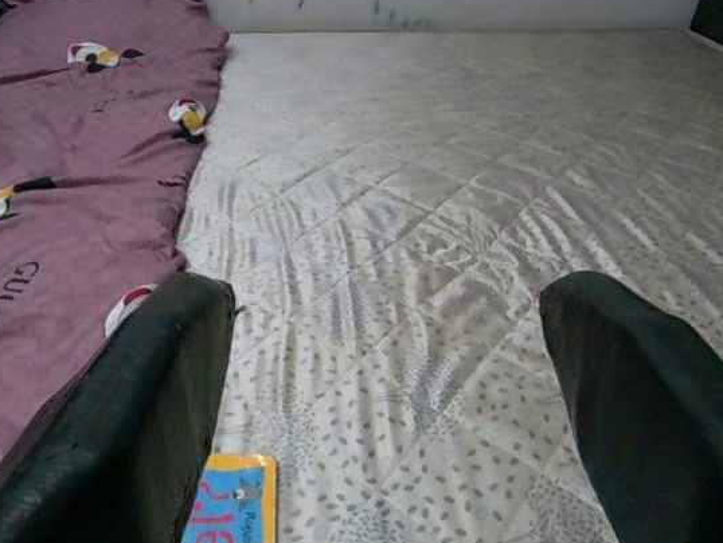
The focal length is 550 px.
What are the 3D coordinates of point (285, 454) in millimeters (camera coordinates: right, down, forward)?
(-62, 149, 449)

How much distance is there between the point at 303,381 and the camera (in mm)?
505

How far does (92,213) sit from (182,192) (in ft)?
0.384

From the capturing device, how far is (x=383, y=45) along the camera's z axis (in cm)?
122.2

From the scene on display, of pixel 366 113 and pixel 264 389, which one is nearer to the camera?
pixel 264 389

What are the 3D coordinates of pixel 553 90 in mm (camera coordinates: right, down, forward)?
(371, -351, 1066)

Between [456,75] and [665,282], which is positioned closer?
[665,282]

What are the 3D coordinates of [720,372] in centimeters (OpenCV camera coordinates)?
(4.4, 1.2, 6.9)

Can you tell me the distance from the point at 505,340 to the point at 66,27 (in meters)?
0.991

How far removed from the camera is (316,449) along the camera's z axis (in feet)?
1.491

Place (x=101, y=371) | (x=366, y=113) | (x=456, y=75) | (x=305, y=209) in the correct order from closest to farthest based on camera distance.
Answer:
(x=101, y=371), (x=305, y=209), (x=366, y=113), (x=456, y=75)

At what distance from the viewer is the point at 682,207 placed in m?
0.766

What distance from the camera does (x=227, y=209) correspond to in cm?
71.0

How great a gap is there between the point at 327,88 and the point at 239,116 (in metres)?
0.198

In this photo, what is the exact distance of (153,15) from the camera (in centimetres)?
106.9

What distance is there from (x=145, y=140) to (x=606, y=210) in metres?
0.653

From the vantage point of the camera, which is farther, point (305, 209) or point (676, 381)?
point (305, 209)

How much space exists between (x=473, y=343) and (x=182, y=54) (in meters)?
0.805

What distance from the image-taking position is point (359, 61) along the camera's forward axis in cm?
114.1

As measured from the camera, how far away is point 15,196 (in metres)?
0.664

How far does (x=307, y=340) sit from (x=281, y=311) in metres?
0.050

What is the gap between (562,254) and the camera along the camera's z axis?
668 mm

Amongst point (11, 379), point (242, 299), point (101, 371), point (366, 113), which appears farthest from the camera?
point (366, 113)
